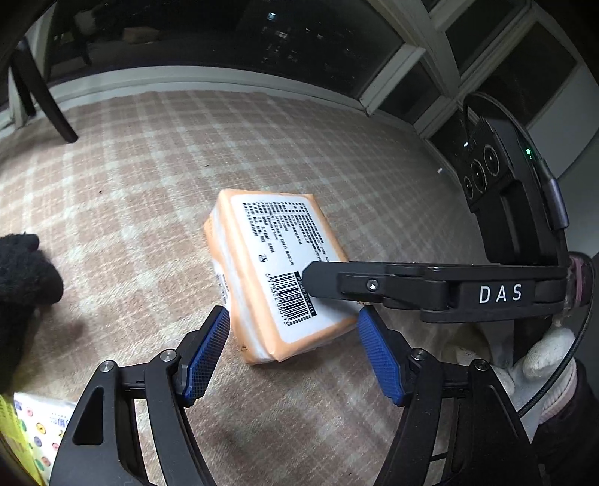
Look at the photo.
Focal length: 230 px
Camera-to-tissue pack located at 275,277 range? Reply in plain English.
It's about 13.2 centimeters away.
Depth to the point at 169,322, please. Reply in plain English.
It's roughly 13.6 centimeters from the lens.
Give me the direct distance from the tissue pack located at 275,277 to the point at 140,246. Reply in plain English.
Around 11.1 centimeters.
